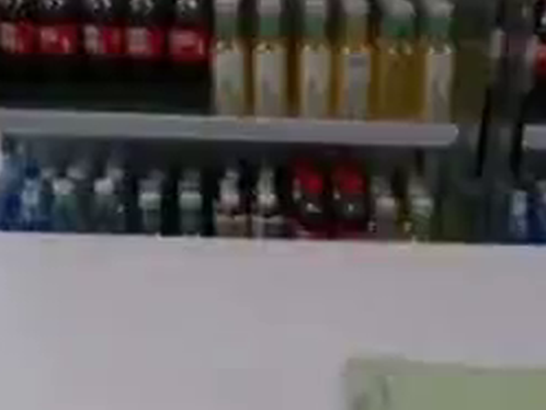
what depth is pixel x=518, y=205 at
(Unit: feet) Format: JSON
Answer: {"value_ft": 4.5}
What's the distance to pixel x=93, y=12 from the camera position? (Unit: feet) Format: JSON
Answer: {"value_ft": 4.1}
Let me know the depth of pixel x=226, y=82. (Unit: feet) Format: JSON
Answer: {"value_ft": 4.2}
I need to know if pixel x=183, y=117 is closer than 7.2 feet to the camera. Format: JSON
Answer: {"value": true}
How far does pixel x=80, y=229 lie from the point of view of this shot? (Unit: feet) Format: JSON
Answer: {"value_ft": 4.4}
Pixel x=404, y=33 is how far from the camera? (Unit: feet) Format: JSON
Answer: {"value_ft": 4.2}
